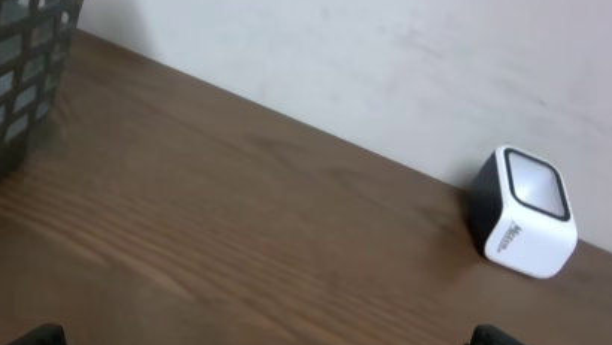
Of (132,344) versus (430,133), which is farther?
(430,133)

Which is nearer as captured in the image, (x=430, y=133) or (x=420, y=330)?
(x=420, y=330)

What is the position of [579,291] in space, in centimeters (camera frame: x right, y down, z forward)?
(29.8, 13.1, 55.1)

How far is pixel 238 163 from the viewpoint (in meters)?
0.481

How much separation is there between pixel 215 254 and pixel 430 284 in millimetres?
202

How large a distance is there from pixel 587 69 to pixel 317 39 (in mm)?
309

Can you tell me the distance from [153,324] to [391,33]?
1.409 ft

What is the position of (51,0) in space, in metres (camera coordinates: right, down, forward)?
(-0.145, -0.098, 0.264)

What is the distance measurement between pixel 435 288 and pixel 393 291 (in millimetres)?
50

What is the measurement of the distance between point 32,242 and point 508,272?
0.452m

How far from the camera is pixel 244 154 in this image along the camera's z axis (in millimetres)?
499

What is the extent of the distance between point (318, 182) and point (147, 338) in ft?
0.905

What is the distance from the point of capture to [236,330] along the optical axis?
308mm

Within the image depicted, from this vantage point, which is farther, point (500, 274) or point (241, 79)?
point (241, 79)

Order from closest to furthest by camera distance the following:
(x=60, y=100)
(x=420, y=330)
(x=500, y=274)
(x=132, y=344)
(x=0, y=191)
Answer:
1. (x=132, y=344)
2. (x=0, y=191)
3. (x=420, y=330)
4. (x=60, y=100)
5. (x=500, y=274)

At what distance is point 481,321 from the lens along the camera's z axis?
0.429 metres

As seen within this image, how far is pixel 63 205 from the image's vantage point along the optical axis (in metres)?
0.334

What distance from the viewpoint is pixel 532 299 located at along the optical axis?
497mm

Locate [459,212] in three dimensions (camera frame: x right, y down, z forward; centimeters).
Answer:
(18.1, 4.8, 59.4)

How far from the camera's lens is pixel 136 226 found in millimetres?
347

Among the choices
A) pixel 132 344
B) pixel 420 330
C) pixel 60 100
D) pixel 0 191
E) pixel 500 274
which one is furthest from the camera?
pixel 500 274

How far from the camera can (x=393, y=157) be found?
2.131ft

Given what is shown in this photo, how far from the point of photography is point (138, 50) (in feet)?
1.986
